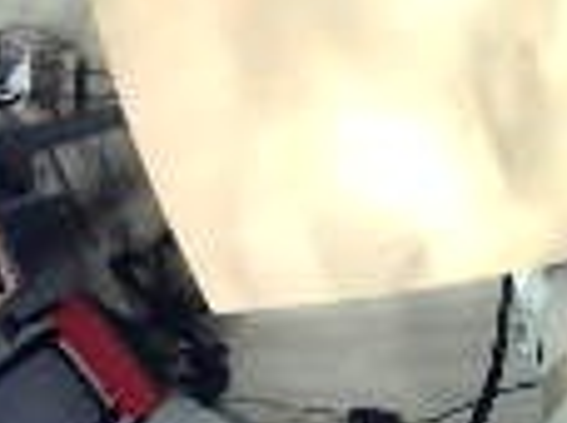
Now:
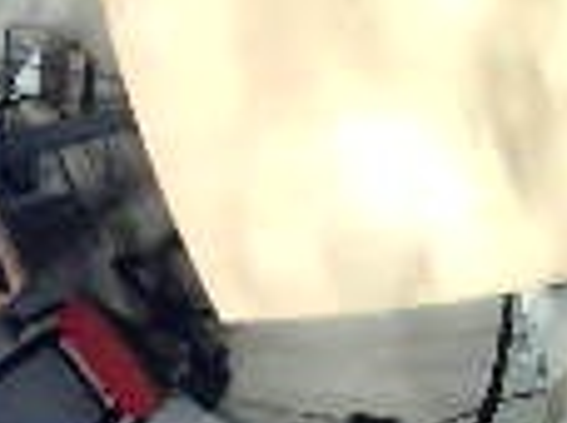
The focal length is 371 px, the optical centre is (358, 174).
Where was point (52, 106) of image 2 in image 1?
[44, 106]
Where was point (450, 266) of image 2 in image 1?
[445, 254]
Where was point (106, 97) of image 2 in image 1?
[98, 93]
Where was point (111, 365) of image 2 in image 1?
[111, 365]
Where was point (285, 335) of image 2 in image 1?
[284, 331]
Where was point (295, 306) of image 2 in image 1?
[288, 296]
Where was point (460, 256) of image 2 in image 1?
[454, 243]
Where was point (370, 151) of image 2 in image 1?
[359, 136]
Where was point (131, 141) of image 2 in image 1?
[124, 139]
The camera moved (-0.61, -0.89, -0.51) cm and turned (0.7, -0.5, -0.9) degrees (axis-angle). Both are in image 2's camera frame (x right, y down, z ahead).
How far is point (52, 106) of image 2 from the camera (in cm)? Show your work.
In image 1: (44, 106)
Lens distortion: too large to triangulate
Estimated depth ≈ 136.9 cm
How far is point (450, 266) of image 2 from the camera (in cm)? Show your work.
In image 1: (445, 254)
Lens distortion: small
Without the rotation = (445, 254) rotated by (-0.7, 0.5, 0.9) degrees = (447, 260)
Shift in y = 260 − 266 = -6 px, too small to triangulate
Estimated depth ≈ 32.5 cm
